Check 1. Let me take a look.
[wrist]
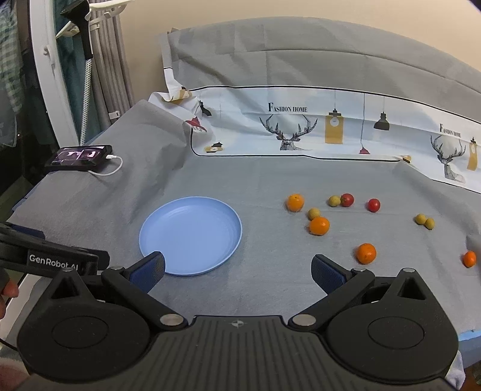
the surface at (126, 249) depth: 37.8 centimetres
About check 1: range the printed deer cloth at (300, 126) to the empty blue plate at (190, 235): 49.6 centimetres
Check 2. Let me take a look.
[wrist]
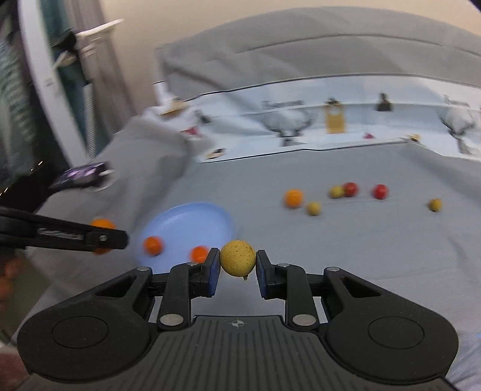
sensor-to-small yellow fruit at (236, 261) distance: 13.0 centimetres
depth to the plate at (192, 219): 46.9 centimetres
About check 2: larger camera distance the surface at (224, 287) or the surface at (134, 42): the surface at (134, 42)
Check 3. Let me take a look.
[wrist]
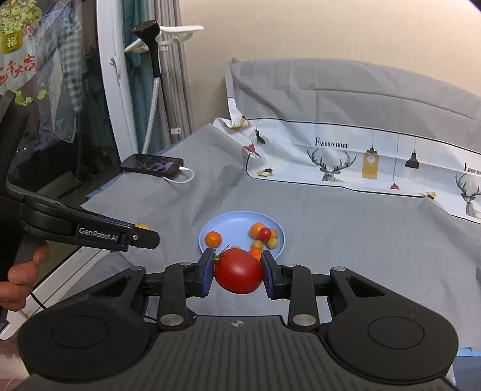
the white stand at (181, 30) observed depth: 66.4 centimetres
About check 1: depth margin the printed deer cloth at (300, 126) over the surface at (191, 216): 22.1 centimetres
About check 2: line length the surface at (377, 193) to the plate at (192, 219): 39.3 centimetres
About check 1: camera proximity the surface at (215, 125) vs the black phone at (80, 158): the black phone at (80, 158)
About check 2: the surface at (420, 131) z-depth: 50.7 centimetres
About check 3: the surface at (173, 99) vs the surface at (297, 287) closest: the surface at (297, 287)
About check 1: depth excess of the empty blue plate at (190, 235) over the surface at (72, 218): 12.3 centimetres
